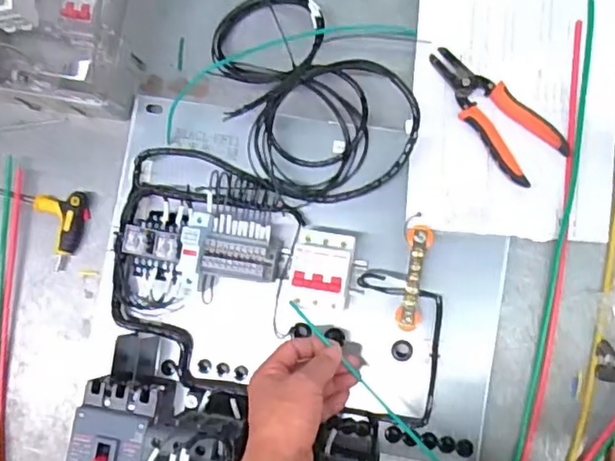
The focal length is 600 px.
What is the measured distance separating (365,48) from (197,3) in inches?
8.14

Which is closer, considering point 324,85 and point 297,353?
point 297,353

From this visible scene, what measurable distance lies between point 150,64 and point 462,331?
452 mm

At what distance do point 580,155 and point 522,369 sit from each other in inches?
8.95

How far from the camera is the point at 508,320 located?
0.610 m

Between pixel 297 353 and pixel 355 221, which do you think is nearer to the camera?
pixel 297 353

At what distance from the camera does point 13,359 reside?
0.675 meters

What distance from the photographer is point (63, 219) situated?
67.0 centimetres

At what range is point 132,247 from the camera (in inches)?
23.29

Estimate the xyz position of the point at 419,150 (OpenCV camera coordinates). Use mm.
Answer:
(118, -84, 630)

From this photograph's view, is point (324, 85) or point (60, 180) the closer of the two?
point (324, 85)

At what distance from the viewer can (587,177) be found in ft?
1.987

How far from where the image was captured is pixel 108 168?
68.5 centimetres

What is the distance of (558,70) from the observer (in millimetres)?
621

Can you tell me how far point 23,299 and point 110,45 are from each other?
299 mm

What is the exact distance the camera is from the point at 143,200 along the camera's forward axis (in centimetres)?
65.9

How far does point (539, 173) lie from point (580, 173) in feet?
0.135

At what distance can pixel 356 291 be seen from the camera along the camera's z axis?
2.050ft

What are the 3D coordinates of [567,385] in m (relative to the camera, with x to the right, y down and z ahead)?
(0.262, 0.157, 0.595)

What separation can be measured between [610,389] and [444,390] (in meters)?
0.169

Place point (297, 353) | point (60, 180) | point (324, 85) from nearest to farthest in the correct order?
point (297, 353), point (324, 85), point (60, 180)

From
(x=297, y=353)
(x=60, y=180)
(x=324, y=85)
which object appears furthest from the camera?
(x=60, y=180)

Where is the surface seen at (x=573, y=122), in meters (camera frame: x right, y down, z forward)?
(0.274, -0.111, 0.611)
